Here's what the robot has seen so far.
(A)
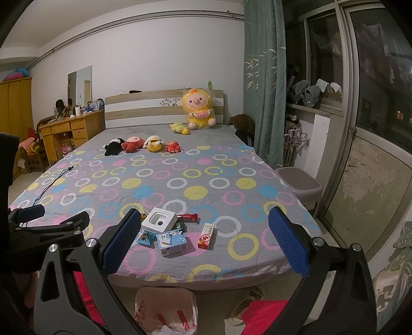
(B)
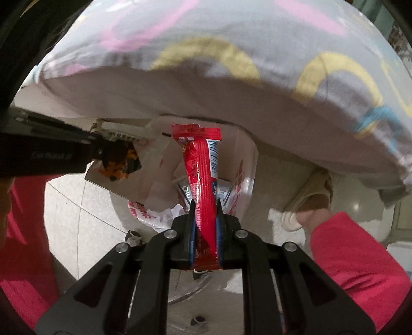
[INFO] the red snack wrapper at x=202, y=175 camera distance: 10 cm
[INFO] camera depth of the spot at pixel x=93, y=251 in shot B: 46 cm
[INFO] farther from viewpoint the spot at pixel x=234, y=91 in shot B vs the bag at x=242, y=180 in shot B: The bag at x=242, y=180 in shot B
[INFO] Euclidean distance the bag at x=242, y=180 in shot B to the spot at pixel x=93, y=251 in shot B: 66 cm
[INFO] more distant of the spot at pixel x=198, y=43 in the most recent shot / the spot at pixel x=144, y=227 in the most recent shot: The spot at pixel x=144, y=227 in the most recent shot
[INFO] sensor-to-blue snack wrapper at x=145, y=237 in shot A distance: 44 cm
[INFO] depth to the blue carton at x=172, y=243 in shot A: 41 cm
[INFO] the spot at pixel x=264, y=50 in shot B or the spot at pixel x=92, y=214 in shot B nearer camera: The spot at pixel x=264, y=50 in shot B
